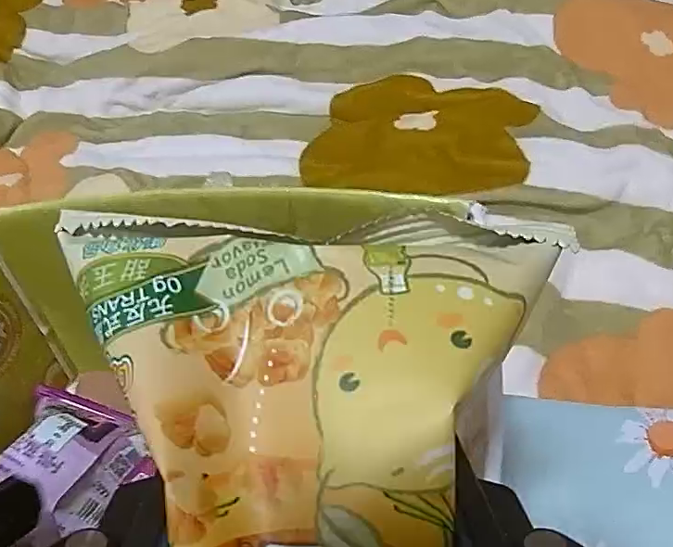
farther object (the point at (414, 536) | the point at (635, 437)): point at (635, 437)
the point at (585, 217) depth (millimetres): 550
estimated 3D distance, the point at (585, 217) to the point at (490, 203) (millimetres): 104
